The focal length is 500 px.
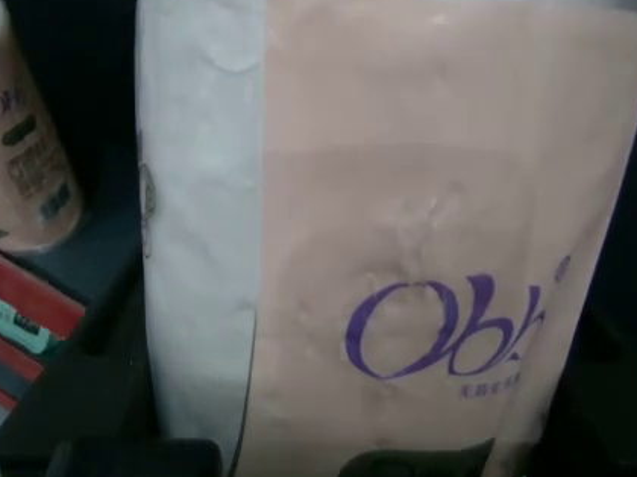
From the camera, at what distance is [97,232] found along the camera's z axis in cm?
39.9

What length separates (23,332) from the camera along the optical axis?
0.708 metres

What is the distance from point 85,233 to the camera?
15.64 inches

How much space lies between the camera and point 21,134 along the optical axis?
28.9cm

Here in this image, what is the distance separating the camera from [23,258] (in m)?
0.380

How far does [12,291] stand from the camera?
385mm

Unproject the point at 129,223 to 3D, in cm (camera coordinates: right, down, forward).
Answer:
(-15.7, -1.3, 40.6)

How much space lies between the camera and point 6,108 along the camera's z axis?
268 millimetres

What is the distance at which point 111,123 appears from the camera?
0.421 m

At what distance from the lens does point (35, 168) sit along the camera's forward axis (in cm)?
31.7
